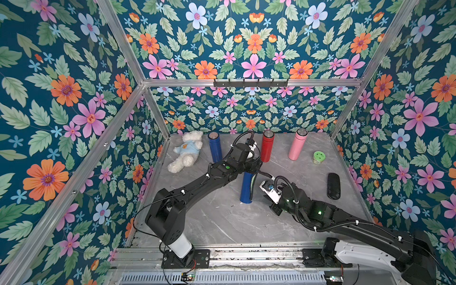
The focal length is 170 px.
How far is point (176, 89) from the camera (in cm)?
99.1
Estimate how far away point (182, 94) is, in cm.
102.2
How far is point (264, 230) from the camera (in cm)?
83.3
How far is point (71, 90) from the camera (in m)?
0.582
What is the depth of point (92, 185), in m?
0.665
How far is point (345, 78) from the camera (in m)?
0.946
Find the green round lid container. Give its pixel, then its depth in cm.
(318, 156), 104.5 cm
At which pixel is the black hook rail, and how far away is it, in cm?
(229, 84), 93.6 cm
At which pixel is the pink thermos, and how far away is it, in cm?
(301, 134), 93.3 cm
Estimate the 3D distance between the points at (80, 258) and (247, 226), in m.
0.640
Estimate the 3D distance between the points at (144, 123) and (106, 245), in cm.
61.6
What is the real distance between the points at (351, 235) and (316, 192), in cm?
47.2
